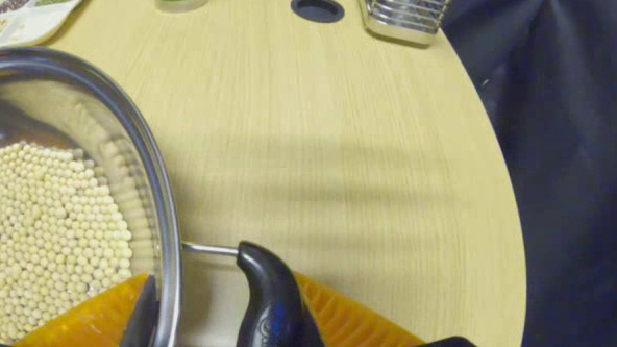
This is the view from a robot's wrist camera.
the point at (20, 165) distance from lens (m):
0.164
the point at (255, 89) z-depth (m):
0.244
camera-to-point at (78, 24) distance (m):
0.256
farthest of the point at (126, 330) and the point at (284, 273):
point at (284, 273)
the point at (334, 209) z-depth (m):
0.206
